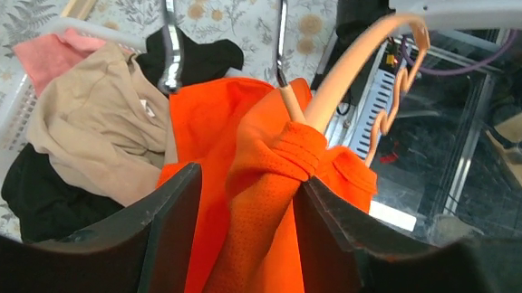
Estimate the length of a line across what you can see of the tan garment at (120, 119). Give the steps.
True size ≈ 16.2 cm
Edge pixels: (58, 173), (157, 89)
Size in the image = sqrt((157 - 58)^2 + (173 - 89)^2) = 130 px
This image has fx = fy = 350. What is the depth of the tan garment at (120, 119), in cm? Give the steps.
Distance = focal length * true size / size in the image = 350 * 16.2 / 130 = 43.6 cm
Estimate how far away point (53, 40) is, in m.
0.523
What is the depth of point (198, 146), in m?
0.443
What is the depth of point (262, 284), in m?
0.111
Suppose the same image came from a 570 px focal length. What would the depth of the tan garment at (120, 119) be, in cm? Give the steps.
Distance = focal length * true size / size in the image = 570 * 16.2 / 130 = 71.0 cm
